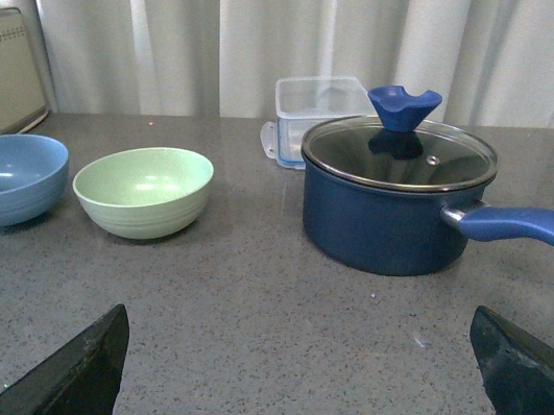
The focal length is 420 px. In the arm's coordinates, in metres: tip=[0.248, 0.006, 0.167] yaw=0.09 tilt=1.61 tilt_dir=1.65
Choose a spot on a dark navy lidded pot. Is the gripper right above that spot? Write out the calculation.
Dark navy lidded pot: at (400, 202)
Going straight down, the gripper lands: below the image
Gap right in the image ~ 0.099 m
Gap up in the image ~ 0.210 m
Image right, in the arm's axes = (cos(yaw), sin(yaw)) = (cos(0.09), sin(0.09)) = (0.996, 0.090)
Image up, in the arm's axes = (-sin(yaw), cos(yaw)) = (-0.090, 0.996)
Move = gap right * image right + gap up * image up = 0.099 * (0.996, 0.090) + 0.210 * (-0.090, 0.996) = (0.080, 0.218) m
Target = tip + move = (0.248, 0.006) + (0.080, 0.218) = (0.328, 0.224) m
Distance to move = sqrt(0.080**2 + 0.218**2) = 0.232 m
Lined up (within 0.02 m)? 0.232 >= 0.02, so no
